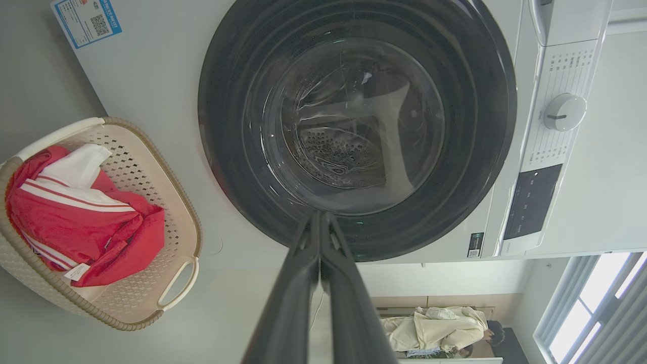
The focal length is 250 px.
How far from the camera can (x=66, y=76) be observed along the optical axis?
1.213 ft

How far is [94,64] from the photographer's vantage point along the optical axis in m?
0.352

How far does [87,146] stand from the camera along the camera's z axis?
343mm

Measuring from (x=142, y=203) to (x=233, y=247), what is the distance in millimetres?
197

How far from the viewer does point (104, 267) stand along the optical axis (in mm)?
331

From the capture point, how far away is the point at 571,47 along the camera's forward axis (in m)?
0.286

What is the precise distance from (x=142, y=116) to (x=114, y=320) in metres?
0.295

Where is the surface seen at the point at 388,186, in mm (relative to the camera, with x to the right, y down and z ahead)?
(113, 14, 437)

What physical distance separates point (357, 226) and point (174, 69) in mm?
373

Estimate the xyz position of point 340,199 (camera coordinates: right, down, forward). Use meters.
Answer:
(0.031, 0.039, 0.457)

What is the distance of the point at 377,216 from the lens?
17.09 inches

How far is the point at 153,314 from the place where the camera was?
339 mm

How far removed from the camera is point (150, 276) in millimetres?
387

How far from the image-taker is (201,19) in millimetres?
312

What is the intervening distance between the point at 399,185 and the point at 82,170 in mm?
487

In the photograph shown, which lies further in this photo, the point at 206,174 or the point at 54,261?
the point at 206,174

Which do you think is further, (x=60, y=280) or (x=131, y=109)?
(x=131, y=109)

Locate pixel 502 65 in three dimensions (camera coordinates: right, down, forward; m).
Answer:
(0.212, -0.135, 0.287)

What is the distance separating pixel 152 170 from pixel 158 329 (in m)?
0.358

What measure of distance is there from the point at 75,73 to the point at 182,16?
222mm
